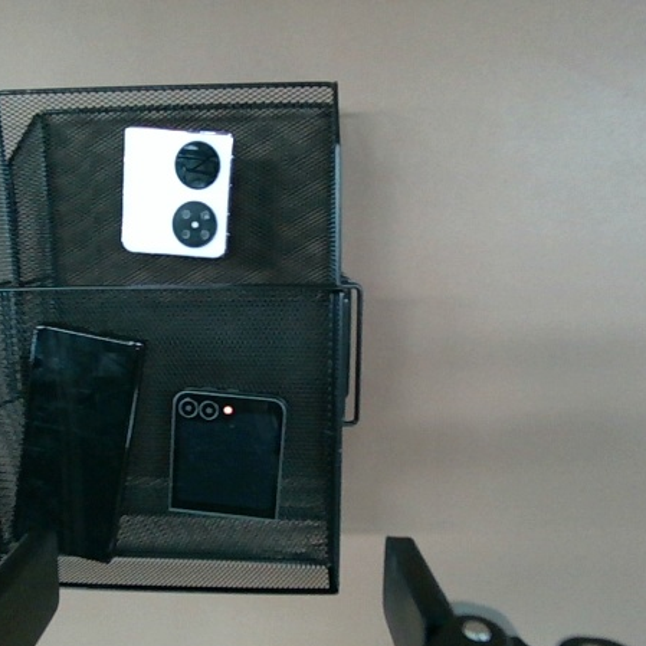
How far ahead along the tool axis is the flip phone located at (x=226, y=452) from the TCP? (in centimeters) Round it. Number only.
19
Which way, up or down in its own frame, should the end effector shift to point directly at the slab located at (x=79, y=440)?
down
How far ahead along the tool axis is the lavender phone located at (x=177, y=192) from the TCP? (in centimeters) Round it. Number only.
23
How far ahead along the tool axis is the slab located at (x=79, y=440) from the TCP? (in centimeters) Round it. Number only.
21
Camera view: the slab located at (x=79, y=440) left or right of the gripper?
left
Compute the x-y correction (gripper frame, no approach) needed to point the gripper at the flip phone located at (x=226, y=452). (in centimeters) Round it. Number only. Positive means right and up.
(-1, -3)
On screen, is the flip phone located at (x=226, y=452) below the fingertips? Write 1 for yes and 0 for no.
0
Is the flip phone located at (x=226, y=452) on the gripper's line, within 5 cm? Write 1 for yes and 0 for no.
1
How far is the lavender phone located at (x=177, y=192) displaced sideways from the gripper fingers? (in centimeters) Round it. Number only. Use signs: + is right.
-4
